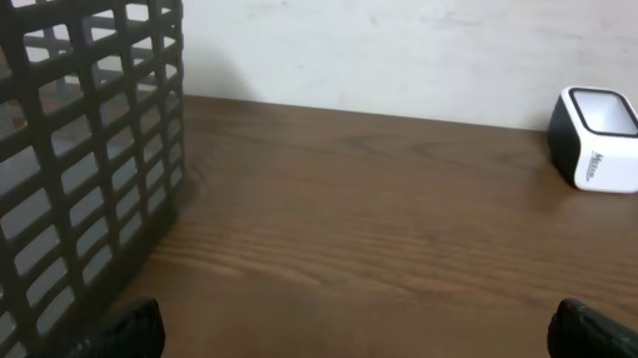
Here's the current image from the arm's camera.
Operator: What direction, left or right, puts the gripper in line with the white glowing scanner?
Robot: Right.
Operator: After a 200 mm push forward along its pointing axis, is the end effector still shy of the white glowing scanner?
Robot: Yep.
